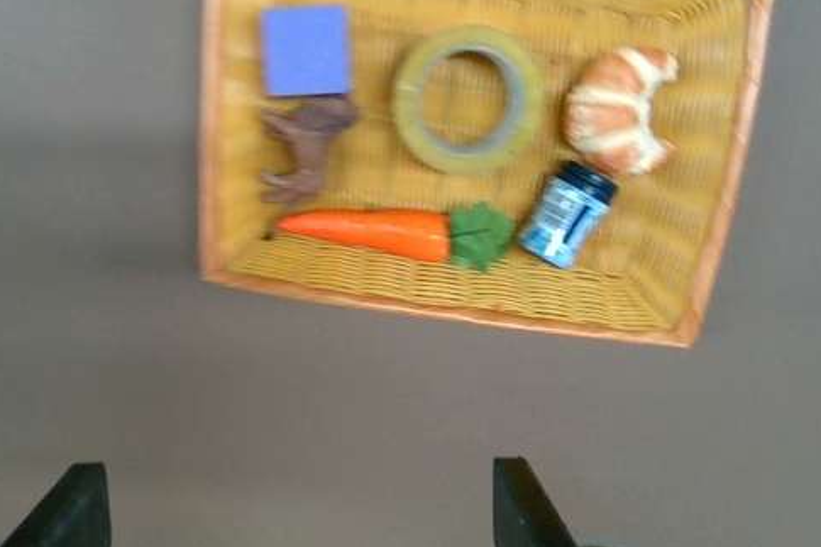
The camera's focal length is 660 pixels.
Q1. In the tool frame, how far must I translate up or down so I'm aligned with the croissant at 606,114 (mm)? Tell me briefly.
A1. It's 109 mm up.

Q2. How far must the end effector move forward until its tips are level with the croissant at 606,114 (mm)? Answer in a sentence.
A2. The croissant at 606,114 lies ahead of the gripper tips, along the gripper axis, by 338 mm.

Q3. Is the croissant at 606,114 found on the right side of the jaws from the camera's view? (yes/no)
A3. Yes.

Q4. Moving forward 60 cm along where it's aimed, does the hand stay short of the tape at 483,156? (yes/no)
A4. No.

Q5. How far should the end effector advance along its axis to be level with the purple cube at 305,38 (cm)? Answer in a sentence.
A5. The approach-axis offset between the TCP and the purple cube at 305,38 is 32.5 cm.

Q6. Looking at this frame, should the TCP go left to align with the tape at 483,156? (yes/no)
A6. No.

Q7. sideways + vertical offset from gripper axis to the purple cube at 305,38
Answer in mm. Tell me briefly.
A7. Go 15 mm left and 161 mm up.

